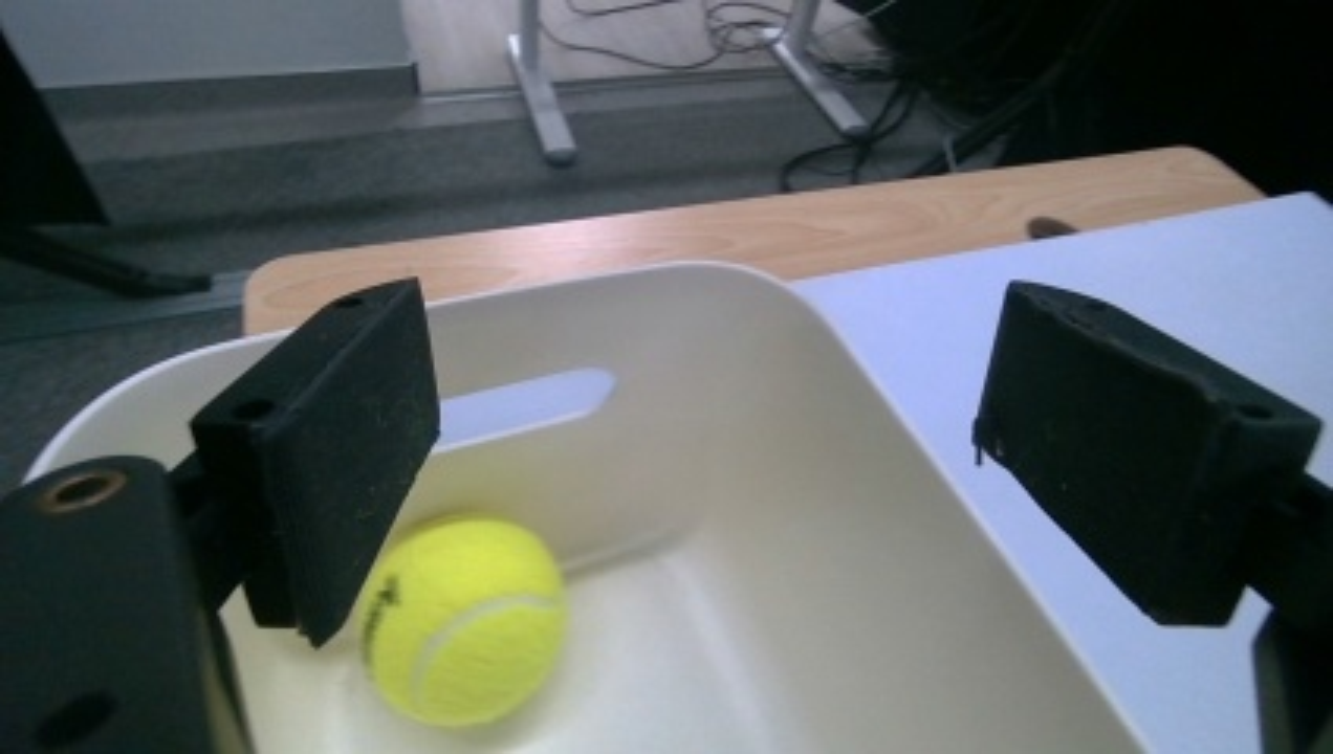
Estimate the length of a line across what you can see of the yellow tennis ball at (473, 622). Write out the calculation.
Physical size ≈ 6.1 cm
Endpoints: (363, 622), (564, 622)
Size in pixels = 564 - 363 = 201 px
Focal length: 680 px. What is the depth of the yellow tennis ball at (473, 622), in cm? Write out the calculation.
Distance from the camera = focal length × physical size / size in pixels = 680 × 6.1 / 201 = 20.6 cm
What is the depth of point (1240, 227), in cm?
52.6
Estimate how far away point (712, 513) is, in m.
0.276
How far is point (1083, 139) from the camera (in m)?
1.442
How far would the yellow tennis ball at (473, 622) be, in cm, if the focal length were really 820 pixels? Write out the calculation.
Distance from the camera = focal length × physical size / size in pixels = 820 × 6.1 / 201 = 24.9 cm
